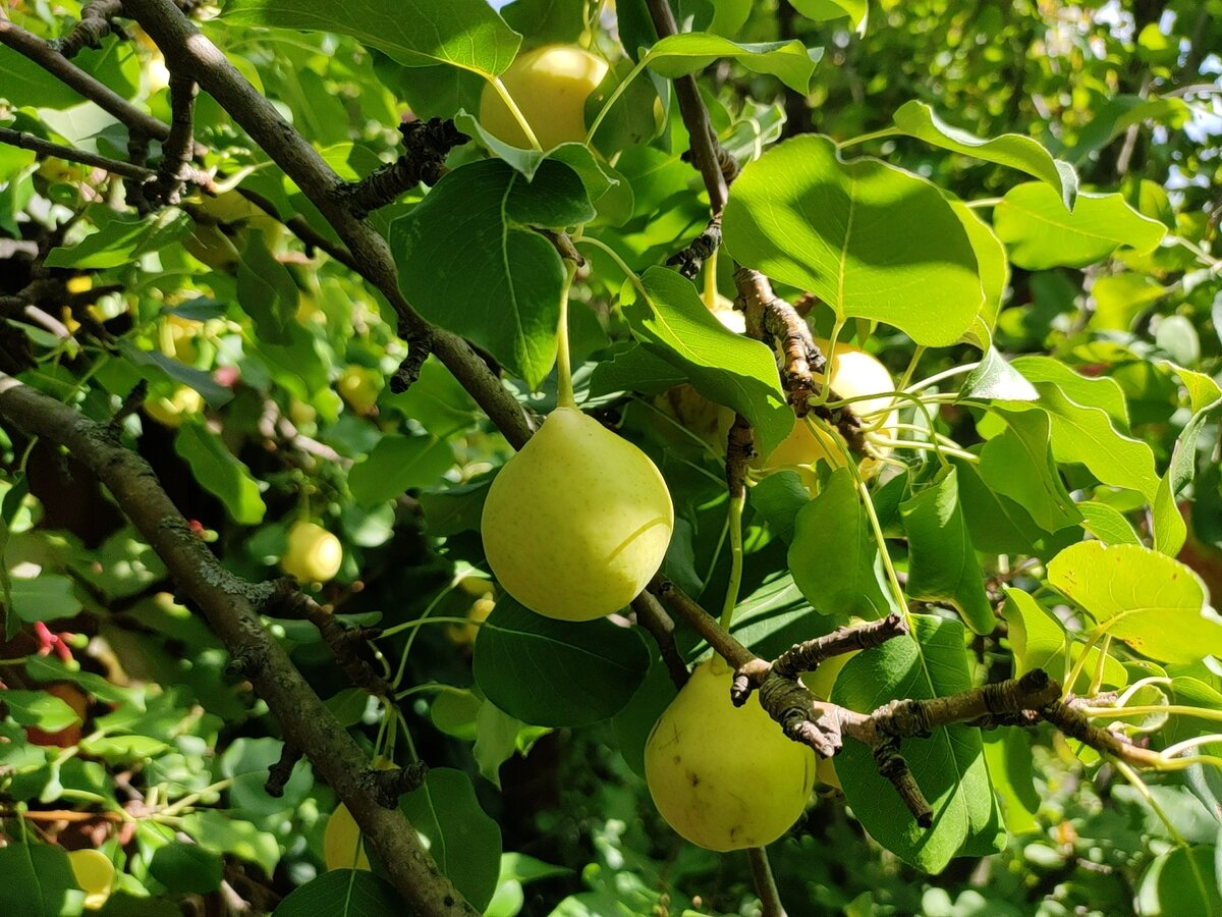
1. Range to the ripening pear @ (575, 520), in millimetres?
Somewhere near 338 mm.
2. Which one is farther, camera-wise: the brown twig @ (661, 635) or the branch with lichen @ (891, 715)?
Looks like the brown twig.
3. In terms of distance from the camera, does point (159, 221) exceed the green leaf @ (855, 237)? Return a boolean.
True
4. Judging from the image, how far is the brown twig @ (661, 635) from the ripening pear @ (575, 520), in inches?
Around 3.3 in, point to point.
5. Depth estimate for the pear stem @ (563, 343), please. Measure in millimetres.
Roughly 353 mm.
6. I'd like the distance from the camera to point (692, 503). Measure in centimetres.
Its depth is about 45.7 cm.
